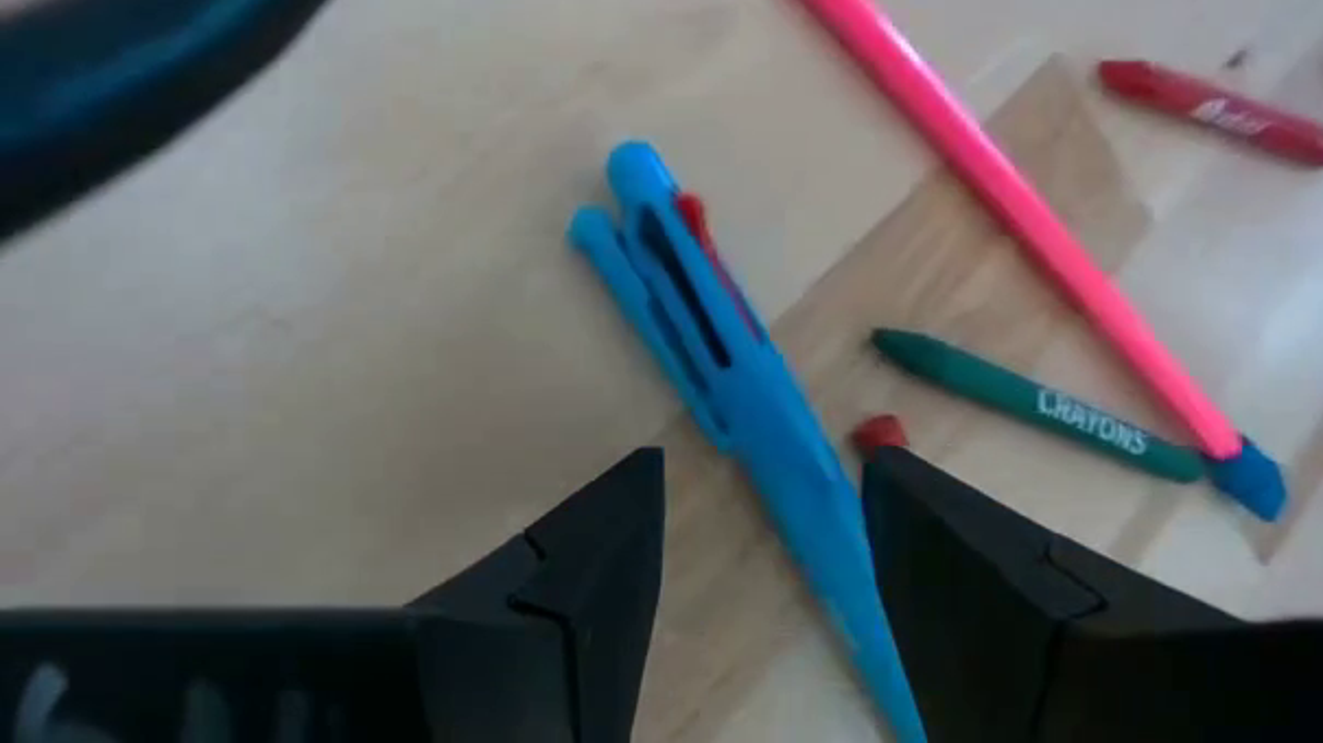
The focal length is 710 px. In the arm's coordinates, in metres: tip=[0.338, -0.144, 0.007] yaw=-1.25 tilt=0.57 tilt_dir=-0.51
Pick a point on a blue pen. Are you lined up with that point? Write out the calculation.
Blue pen: at (733, 361)
Going straight down, the gripper lands at: (757, 476)
Error right in the picture ≈ -0.004 m
Error up in the picture ≈ 0.018 m
Picture right, in the arm's axes = (cos(yaw), sin(yaw)) = (cos(-1.25), sin(-1.25)) = (0.315, -0.949)
Picture up, in the arm's axes = (-sin(yaw), cos(yaw)) = (0.949, 0.315)
Move = error right * picture right + error up * picture up = -0.004 * (0.315, -0.949) + 0.018 * (0.949, 0.315) = (0.016, 0.009) m
New position = tip + move = (0.338, -0.144) + (0.016, 0.009) = (0.354, -0.135) m
Distance to move = sqrt(0.016^2 + 0.009^2) = 0.018 m
Lined up (within 0.02 m)? 0.018 < 0.02, so yes
